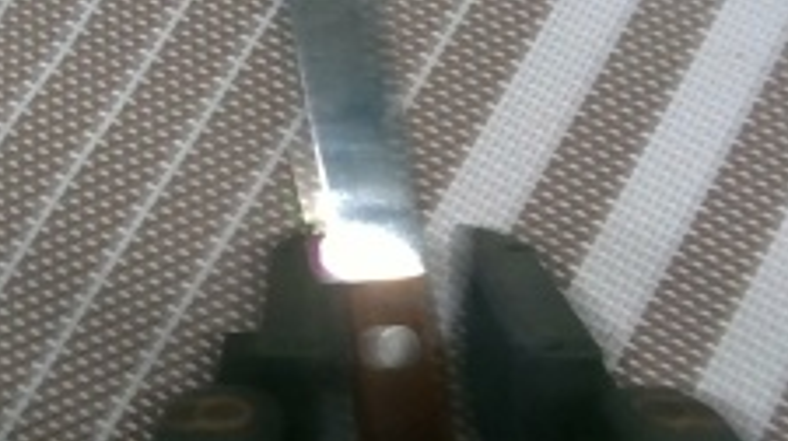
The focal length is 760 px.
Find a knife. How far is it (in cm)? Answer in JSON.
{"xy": [355, 187], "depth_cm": 9.4}
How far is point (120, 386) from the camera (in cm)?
11.0
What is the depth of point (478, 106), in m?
0.116
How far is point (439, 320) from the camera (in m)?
0.092
